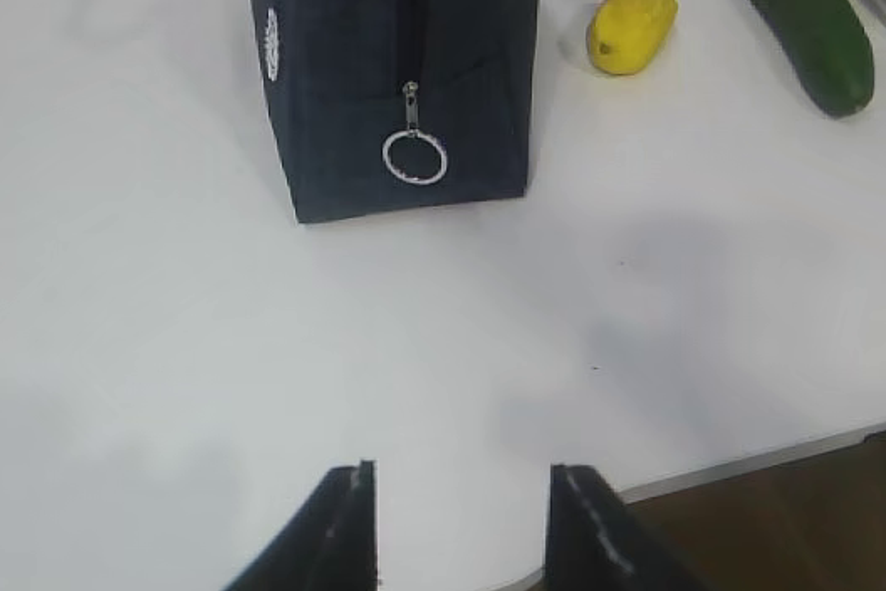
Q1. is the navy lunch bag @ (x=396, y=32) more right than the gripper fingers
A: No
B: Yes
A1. A: No

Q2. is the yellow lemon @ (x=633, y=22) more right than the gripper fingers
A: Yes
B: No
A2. A: Yes

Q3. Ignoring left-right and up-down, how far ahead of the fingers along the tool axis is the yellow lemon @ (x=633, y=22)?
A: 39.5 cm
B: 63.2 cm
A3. A: 39.5 cm

